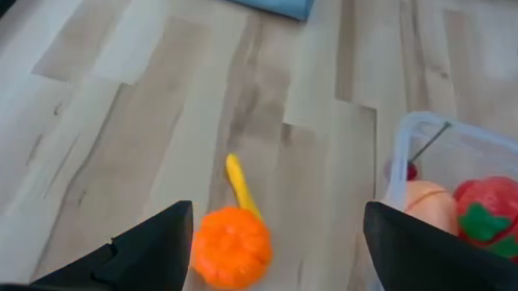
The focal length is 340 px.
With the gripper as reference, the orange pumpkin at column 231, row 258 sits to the left.
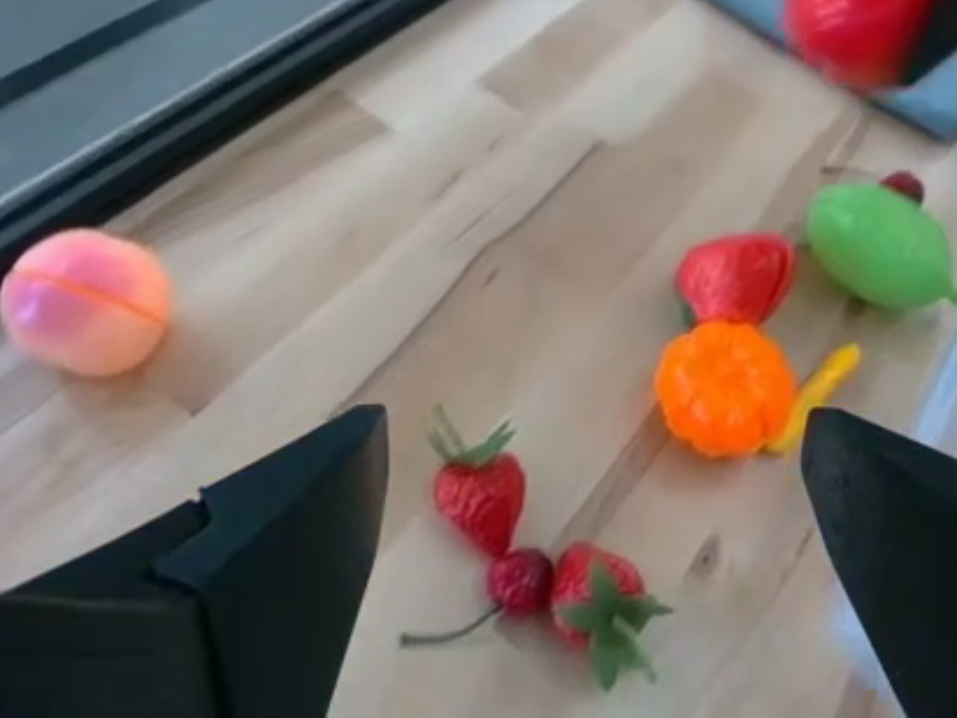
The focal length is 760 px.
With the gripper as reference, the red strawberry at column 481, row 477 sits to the left.
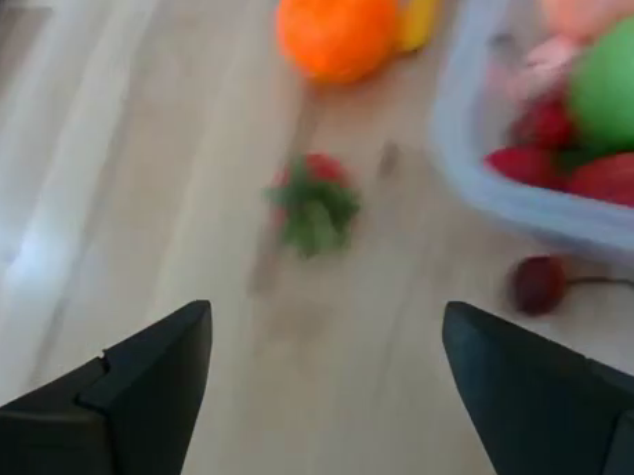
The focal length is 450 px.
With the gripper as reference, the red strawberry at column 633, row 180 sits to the right.
